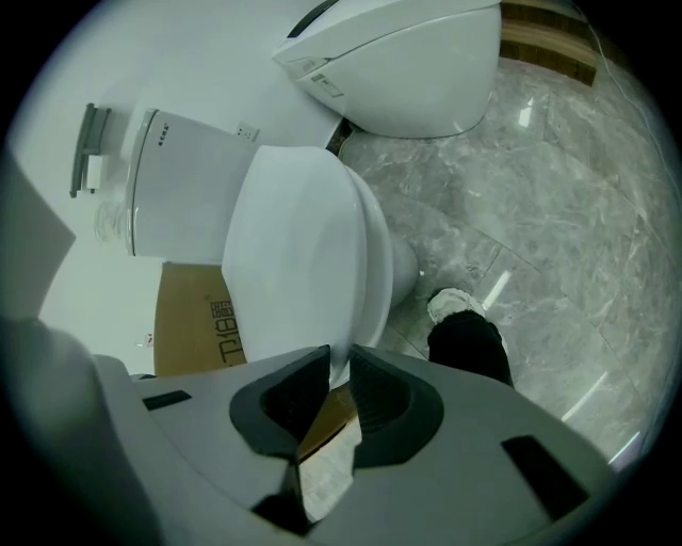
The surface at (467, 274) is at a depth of 15.1 in.
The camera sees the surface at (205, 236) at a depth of 13.6 in.
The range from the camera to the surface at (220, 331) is 16.6 in.
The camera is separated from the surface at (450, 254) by 16.5 in.
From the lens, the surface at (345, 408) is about 15.5 in away.
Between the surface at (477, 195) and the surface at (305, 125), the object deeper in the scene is the surface at (305, 125).
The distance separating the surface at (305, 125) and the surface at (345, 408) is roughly 42.1 in.
